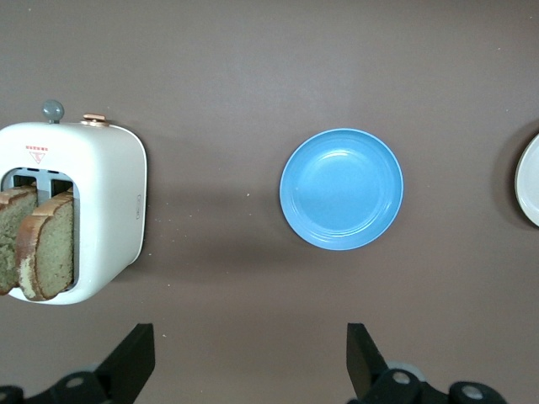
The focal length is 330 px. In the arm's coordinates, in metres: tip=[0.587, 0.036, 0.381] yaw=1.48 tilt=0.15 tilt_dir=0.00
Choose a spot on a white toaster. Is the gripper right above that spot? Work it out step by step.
White toaster: pixel (93, 156)
Spot straight below the gripper: (262, 187)
Offset right in the picture ≈ -0.193 m
Offset up in the picture ≈ 0.070 m
Picture right, in the arm's axes = (cos(yaw), sin(yaw)) = (cos(1.48), sin(1.48)) = (0.091, 0.996)
Picture up, in the arm's axes = (-sin(yaw), cos(yaw)) = (-0.996, 0.091)
Move = offset right · picture right + offset up · picture up = -0.193 · (0.091, 0.996) + 0.070 · (-0.996, 0.091) = (-0.087, -0.186) m
Goal = tip + move = (0.587, 0.036) + (-0.087, -0.186) = (0.500, -0.150) m
Distance to move = √((-0.087)² + (-0.186)²) = 0.205 m
Lined up (within 0.02 m)? 0.205 ≥ 0.02, so no
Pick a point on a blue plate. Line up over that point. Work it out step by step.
Blue plate: pixel (341, 181)
Spot straight below the gripper: (262, 187)
Offset right in the picture ≈ 0.130 m
Offset up in the picture ≈ 0.009 m
Picture right, in the arm's axes = (cos(yaw), sin(yaw)) = (cos(1.48), sin(1.48)) = (0.091, 0.996)
Picture up, in the arm's axes = (-sin(yaw), cos(yaw)) = (-0.996, 0.091)
Move = offset right · picture right + offset up · picture up = 0.130 · (0.091, 0.996) + 0.009 · (-0.996, 0.091) = (0.003, 0.130) m
Goal = tip + move = (0.587, 0.036) + (0.003, 0.130) = (0.590, 0.166) m
Distance to move = √(0.003² + 0.130²) = 0.130 m
Lined up to begin with (within 0.02 m)? 0.130 ≥ 0.02, so no
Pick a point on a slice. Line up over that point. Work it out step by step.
Slice: pixel (44, 248)
Spot straight below the gripper: (262, 187)
Offset right in the picture ≈ -0.222 m
Offset up in the picture ≈ -0.018 m
Picture right, in the arm's axes = (cos(yaw), sin(yaw)) = (cos(1.48), sin(1.48)) = (0.091, 0.996)
Picture up, in the arm's axes = (-sin(yaw), cos(yaw)) = (-0.996, 0.091)
Move = offset right · picture right + offset up · picture up = -0.222 · (0.091, 0.996) + (-0.018) · (-0.996, 0.091) = (-0.002, -0.223) m
Goal = tip + move = (0.587, 0.036) + (-0.002, -0.223) = (0.585, -0.187) m
Distance to move = √((-0.002)² + (-0.223)²) = 0.223 m
Lined up to begin with (within 0.02 m)? 0.223 ≥ 0.02, so no
